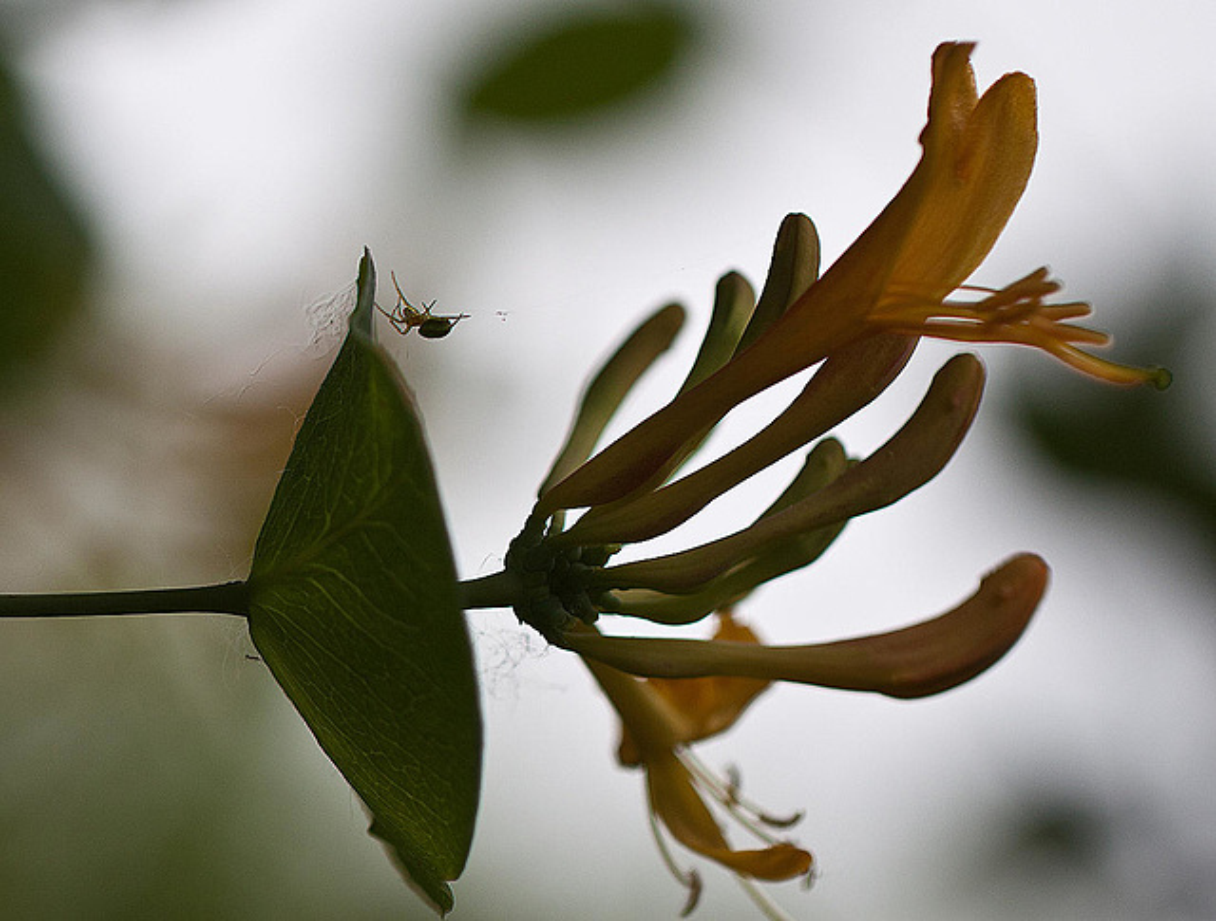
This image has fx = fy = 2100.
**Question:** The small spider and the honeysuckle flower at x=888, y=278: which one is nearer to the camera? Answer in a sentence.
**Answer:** It's the honeysuckle flower.

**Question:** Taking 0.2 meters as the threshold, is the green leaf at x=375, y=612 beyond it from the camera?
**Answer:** No

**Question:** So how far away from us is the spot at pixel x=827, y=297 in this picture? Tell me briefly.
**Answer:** 0.138 meters or so.

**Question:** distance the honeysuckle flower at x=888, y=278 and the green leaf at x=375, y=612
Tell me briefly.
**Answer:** 0.040 meters or so.

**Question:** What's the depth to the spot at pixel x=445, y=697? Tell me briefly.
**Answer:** Looks like 0.120 meters.

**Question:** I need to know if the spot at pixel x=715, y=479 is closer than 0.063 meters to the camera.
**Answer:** No

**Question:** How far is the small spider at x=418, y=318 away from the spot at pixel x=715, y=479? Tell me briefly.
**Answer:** approx 0.030 meters

